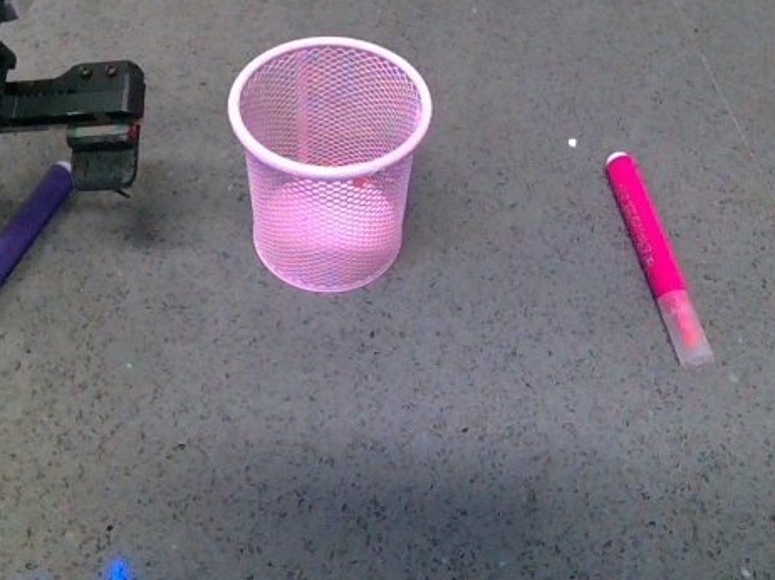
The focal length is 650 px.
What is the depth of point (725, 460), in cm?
29.1
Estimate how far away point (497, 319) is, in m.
0.333
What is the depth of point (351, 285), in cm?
33.9
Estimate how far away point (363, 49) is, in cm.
32.3
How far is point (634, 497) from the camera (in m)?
0.280
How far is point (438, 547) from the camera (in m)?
0.268
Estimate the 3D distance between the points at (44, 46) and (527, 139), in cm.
34.3
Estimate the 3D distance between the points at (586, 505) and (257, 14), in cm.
38.1
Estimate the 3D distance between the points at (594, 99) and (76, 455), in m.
0.374
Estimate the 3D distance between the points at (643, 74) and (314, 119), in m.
0.255
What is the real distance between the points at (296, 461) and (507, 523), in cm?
9.2
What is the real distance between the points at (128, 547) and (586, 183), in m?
0.309
